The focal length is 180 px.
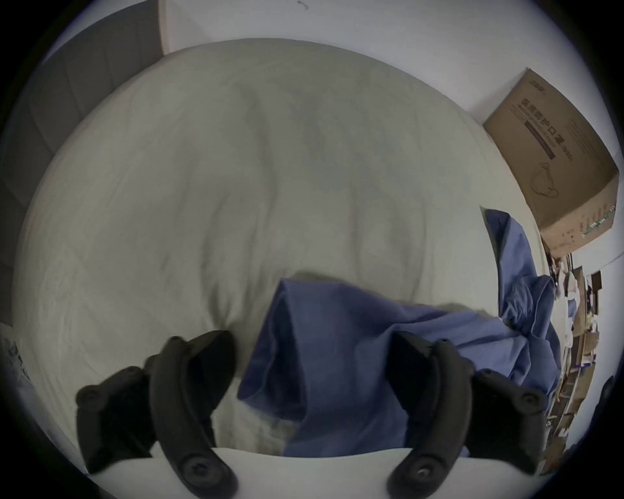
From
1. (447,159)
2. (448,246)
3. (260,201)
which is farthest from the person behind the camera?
(447,159)

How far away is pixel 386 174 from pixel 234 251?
138 millimetres

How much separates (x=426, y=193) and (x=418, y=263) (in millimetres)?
77

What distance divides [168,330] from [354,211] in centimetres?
14.3

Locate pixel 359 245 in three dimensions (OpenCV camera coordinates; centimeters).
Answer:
(3.0, -0.3, 11.8)

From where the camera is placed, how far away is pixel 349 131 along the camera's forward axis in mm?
159

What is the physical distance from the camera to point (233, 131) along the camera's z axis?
5.26 inches

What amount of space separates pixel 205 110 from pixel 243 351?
23.1 cm

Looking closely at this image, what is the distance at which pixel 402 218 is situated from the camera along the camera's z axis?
0.133 metres

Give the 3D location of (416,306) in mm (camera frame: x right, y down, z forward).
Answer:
(70, 38, 108)

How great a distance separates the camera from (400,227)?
12.9 centimetres

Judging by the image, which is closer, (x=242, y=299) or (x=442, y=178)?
(x=242, y=299)

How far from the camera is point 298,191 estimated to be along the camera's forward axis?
0.402 ft

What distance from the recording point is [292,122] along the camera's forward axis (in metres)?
0.149

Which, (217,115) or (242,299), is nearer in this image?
(242,299)

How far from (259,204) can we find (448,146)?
30.4 cm

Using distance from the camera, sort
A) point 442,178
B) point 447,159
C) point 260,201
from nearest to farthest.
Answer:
point 260,201
point 442,178
point 447,159

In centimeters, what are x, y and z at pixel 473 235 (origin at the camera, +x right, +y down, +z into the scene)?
(17.5, -1.6, 15.0)

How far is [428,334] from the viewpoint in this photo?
0.328 feet

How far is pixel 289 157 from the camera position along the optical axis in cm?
13.2

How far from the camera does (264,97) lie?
16.1 cm

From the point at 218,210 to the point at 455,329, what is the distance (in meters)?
0.190

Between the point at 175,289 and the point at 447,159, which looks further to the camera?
the point at 447,159
